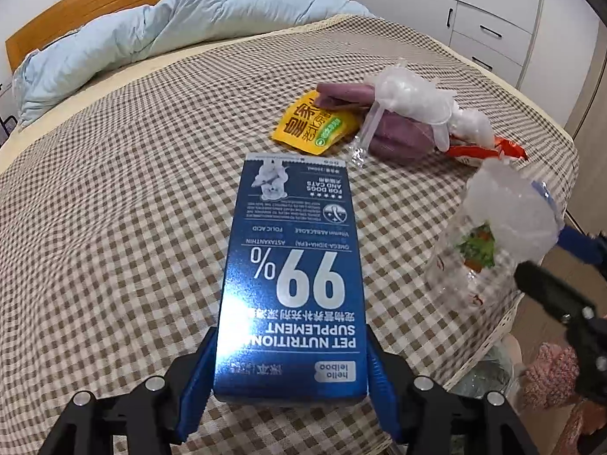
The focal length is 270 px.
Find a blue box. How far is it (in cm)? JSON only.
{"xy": [293, 331], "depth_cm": 10.2}
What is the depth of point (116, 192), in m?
0.26
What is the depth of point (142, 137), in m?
0.31
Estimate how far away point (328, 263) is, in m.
0.12
